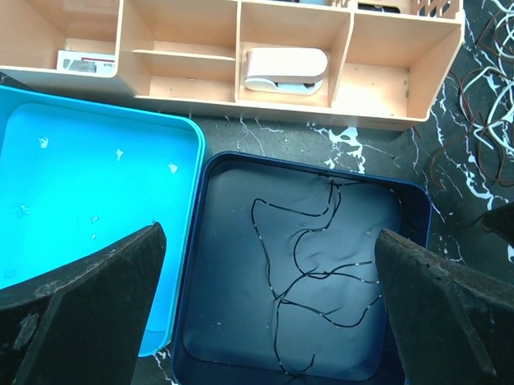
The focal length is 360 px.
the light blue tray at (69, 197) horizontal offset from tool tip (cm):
18 to the left
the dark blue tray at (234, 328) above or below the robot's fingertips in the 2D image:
below
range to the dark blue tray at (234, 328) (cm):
32
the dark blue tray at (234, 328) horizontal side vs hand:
left
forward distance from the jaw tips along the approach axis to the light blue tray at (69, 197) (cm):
12
